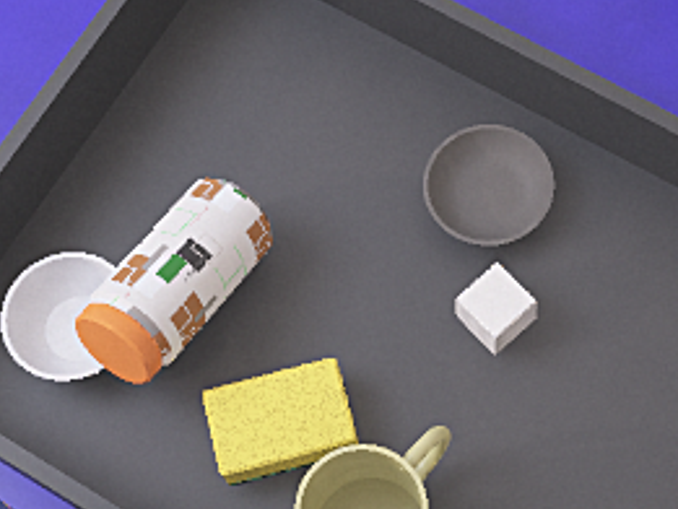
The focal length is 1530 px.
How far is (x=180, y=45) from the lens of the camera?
109.2cm

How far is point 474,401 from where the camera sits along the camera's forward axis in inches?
38.55

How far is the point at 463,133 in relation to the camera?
1.02 meters

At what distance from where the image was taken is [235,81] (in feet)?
3.54

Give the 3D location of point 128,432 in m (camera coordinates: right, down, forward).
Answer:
(-0.136, 0.116, 0.994)

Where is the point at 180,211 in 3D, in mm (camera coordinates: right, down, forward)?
(-99, -26, 970)

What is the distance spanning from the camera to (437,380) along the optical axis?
38.84 inches

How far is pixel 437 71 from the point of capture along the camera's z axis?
1.07 meters

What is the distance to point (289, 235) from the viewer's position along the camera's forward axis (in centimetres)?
103.3

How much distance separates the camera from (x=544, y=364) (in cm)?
98.3

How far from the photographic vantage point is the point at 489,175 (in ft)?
3.38
